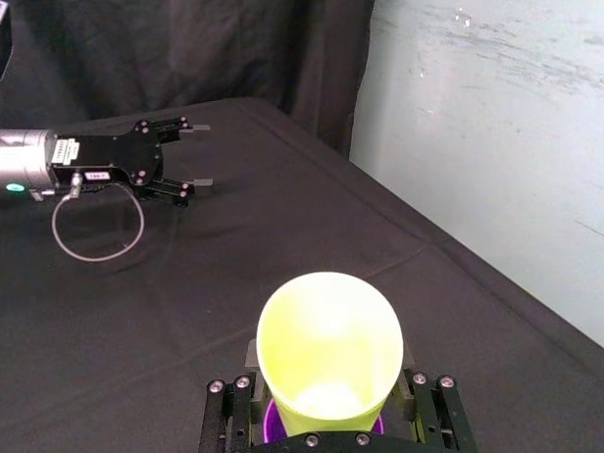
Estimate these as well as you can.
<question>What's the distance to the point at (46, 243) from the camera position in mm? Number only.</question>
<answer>457</answer>
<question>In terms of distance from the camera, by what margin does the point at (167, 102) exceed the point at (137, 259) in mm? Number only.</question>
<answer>360</answer>
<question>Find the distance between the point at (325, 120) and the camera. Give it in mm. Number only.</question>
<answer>911</answer>
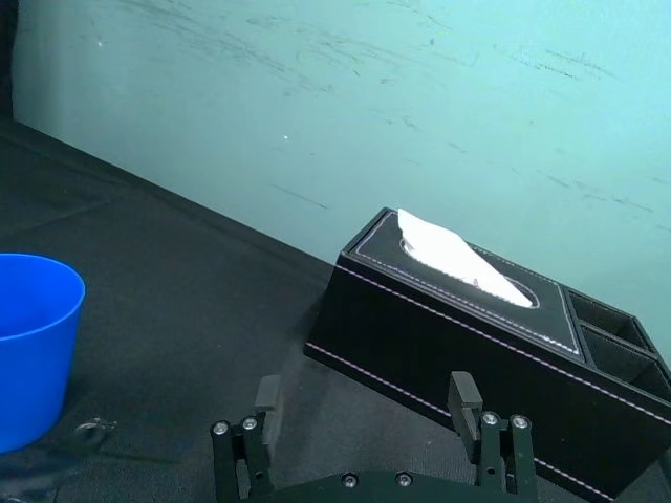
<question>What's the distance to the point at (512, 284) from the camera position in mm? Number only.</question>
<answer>325</answer>
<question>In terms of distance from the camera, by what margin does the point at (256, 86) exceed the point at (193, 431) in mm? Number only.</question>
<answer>439</answer>
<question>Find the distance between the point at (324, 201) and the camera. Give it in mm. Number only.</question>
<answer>710</answer>
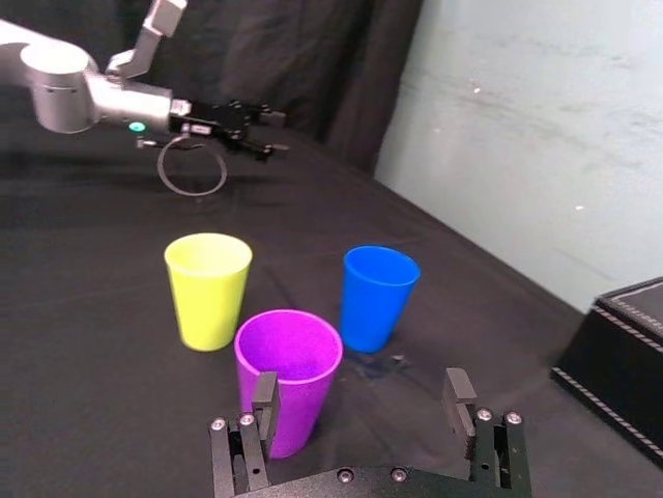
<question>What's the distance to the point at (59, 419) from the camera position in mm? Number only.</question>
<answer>264</answer>
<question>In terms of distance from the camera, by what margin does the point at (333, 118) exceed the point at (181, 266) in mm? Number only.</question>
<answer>731</answer>
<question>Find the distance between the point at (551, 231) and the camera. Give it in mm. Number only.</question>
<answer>781</answer>
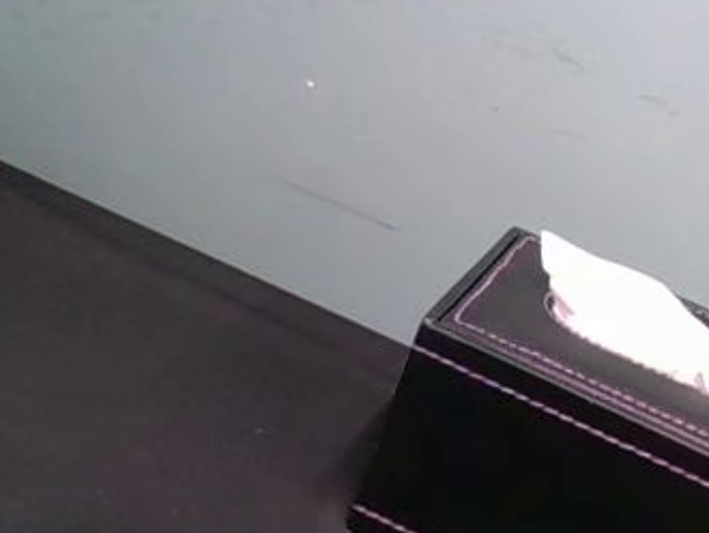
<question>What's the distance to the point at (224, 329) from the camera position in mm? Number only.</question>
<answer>419</answer>
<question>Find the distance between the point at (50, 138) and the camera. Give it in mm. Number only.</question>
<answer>837</answer>
